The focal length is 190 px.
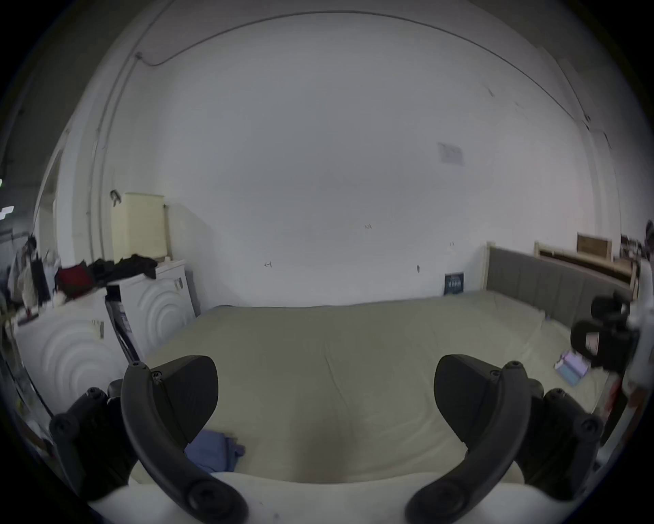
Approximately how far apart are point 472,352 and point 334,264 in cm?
89.8

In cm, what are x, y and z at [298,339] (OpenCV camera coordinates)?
(-12.7, 33.8, 80.7)

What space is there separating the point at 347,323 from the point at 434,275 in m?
0.74

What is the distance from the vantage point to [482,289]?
1.19 m

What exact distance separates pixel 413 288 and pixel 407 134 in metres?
1.06

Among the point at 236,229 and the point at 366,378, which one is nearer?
the point at 366,378

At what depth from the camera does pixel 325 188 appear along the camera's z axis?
112.4 centimetres

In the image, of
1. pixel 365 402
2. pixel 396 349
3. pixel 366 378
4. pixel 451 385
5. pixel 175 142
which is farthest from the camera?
pixel 175 142

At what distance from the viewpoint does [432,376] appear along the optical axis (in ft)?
1.65

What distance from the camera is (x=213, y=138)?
1.04 meters

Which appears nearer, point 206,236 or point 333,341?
point 333,341

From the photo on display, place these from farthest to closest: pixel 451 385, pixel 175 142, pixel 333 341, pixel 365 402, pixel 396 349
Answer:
pixel 175 142 > pixel 333 341 > pixel 396 349 > pixel 365 402 > pixel 451 385

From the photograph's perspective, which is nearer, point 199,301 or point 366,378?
point 366,378

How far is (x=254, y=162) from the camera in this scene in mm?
1089

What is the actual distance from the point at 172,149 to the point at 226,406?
68.62 inches

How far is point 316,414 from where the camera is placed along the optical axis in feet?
1.38

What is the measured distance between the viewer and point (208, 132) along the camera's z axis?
103.1cm

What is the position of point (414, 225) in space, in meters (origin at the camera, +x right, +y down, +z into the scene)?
(0.562, -0.240, 1.160)

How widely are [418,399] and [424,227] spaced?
1.04 m

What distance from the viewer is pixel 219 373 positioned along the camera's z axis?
558mm

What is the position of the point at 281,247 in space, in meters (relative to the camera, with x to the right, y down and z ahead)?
(-0.290, -0.094, 1.192)

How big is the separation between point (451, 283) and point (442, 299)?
0.727 feet

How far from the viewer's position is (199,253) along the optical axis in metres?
1.20
